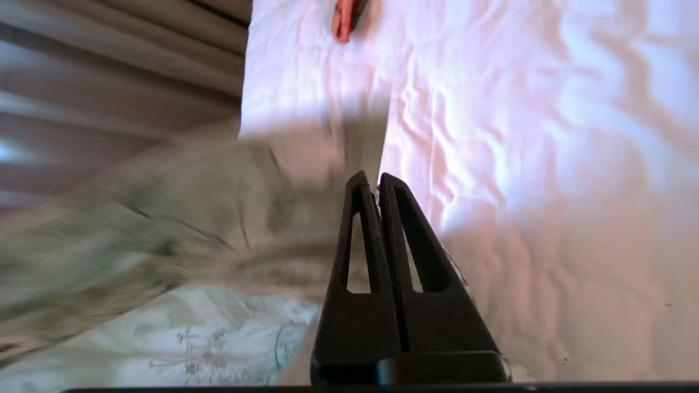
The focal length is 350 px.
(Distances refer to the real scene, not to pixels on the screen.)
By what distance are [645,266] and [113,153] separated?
1435 mm

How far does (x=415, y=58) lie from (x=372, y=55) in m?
0.089

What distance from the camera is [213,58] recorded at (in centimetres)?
135.0

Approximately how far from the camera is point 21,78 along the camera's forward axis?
3.446ft

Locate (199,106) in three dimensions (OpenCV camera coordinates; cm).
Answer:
(-60.9, -37.5, 141.5)

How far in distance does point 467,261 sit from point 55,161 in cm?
131.4

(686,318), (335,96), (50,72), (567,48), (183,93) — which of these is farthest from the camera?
(183,93)

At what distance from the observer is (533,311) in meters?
0.308

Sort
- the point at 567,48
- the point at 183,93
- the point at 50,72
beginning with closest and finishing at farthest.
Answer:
the point at 567,48, the point at 50,72, the point at 183,93

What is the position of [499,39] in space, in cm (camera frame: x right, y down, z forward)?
(15.5, -16.5, 35.9)

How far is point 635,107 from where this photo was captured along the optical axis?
0.262m

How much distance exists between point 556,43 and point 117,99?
1.364 metres

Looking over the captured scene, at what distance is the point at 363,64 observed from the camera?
1.720 feet

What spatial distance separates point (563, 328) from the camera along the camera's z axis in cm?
29.1

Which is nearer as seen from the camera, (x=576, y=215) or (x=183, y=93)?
(x=576, y=215)

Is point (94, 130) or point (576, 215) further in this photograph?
point (94, 130)

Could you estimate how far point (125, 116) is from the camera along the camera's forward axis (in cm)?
123.3

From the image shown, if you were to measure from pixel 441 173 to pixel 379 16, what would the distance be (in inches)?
10.54

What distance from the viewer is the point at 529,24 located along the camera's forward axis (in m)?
0.335

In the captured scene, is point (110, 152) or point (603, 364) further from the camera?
point (110, 152)

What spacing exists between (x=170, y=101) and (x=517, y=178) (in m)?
1.366

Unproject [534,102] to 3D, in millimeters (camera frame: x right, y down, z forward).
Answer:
(172, -90, 324)

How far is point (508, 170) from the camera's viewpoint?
33.9cm
